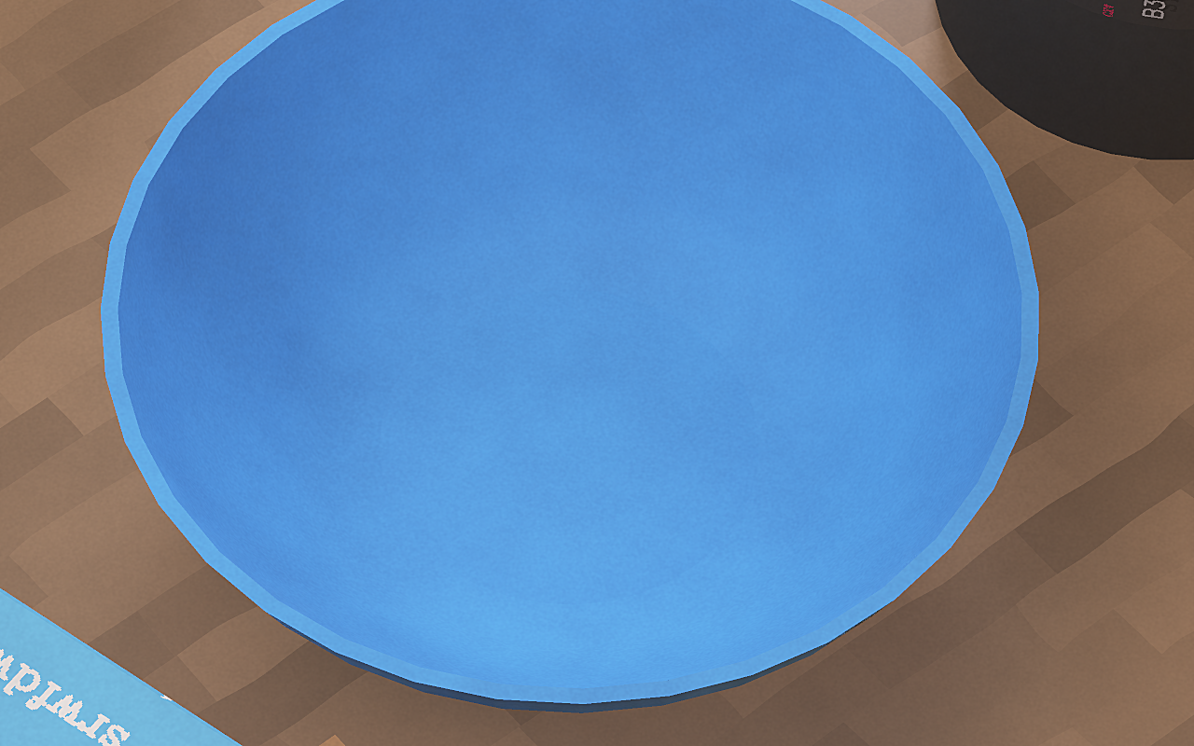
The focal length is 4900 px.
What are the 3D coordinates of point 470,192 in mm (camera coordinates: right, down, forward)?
(-24, -34, 917)

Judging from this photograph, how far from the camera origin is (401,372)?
0.90 m

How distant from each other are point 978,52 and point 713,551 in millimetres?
124

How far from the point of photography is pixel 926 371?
882 mm

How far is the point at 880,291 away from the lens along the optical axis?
896mm

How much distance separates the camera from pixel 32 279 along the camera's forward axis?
3.019 feet

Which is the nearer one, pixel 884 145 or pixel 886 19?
pixel 884 145

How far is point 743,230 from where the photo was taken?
35.96 inches

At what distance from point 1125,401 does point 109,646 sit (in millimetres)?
193

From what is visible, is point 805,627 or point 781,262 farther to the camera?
point 781,262

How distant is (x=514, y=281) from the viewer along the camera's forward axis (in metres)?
0.92

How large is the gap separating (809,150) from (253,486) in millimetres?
122

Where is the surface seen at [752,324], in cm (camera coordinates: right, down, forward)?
(2.9, -0.9, 90.9)

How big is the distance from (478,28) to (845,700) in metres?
0.14

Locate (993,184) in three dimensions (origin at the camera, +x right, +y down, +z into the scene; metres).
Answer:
(0.071, -0.034, 0.874)

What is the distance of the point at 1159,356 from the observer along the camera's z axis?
91.3 centimetres

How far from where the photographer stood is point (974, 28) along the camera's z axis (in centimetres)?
94.0

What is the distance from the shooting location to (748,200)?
91.3 cm

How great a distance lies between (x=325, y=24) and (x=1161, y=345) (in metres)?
0.17

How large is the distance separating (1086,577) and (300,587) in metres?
0.14
